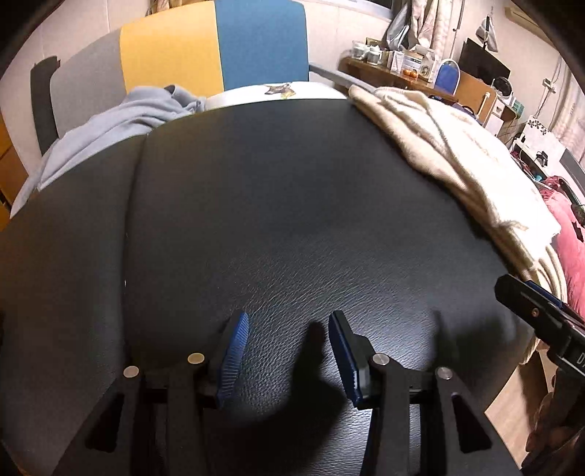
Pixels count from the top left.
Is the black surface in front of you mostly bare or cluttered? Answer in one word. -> Bare
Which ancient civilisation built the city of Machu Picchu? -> The Inca
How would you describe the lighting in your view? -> Bright and fairly even
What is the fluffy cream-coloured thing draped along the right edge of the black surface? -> It is a cream-coloured cloth, like a towel or blanket.
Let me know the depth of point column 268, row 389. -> ~11.5 centimeters
